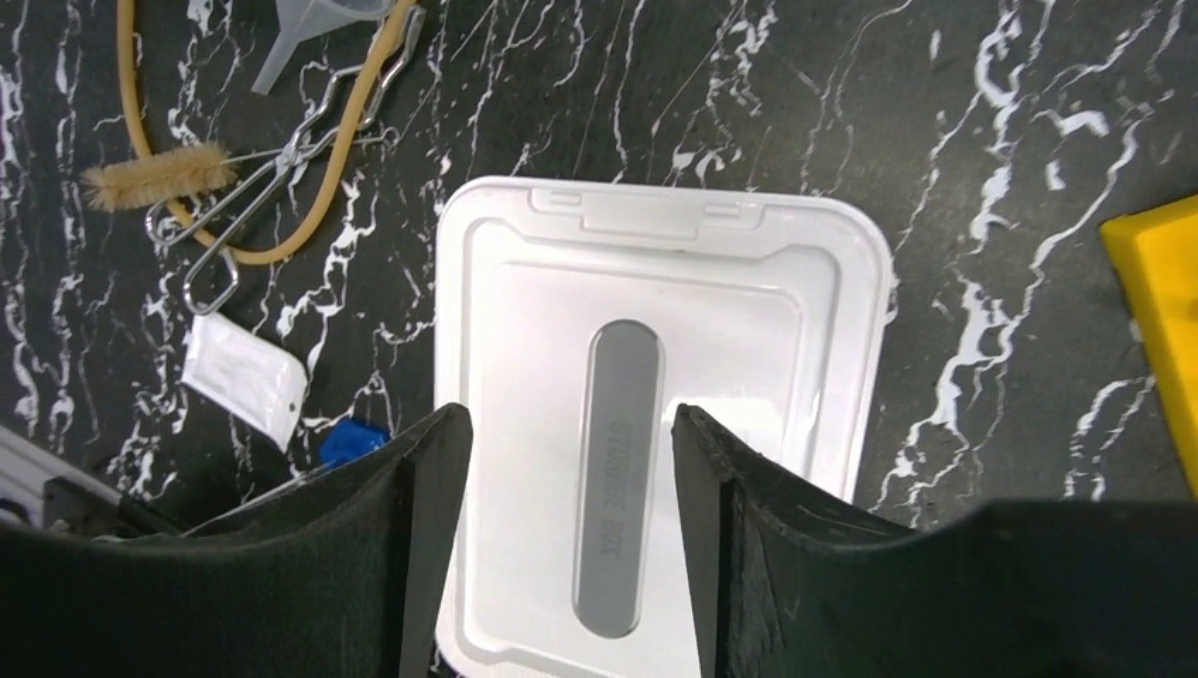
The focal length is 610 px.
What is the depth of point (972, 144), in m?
0.24
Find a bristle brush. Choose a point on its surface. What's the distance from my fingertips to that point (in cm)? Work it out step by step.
Where the fingertips would meet: pixel (567, 418), depth ≈ 14.9 cm
Bristle brush: pixel (188, 170), depth ≈ 34.8 cm
Ahead = object depth - fingertip depth = 34.8 - 14.9 = 19.9 cm
Right of the fingertips ≈ -22.9 cm
Down from the fingertips ≈ -11.8 cm
Total distance = sqrt(ahead^2 + right^2 + down^2) = sqrt(19.9^2 + (-22.9)^2 + (-11.8)^2) = 32.6 cm
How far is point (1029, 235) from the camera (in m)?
0.24
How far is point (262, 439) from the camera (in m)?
0.40
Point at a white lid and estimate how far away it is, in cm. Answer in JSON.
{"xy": [637, 300], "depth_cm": 28.5}
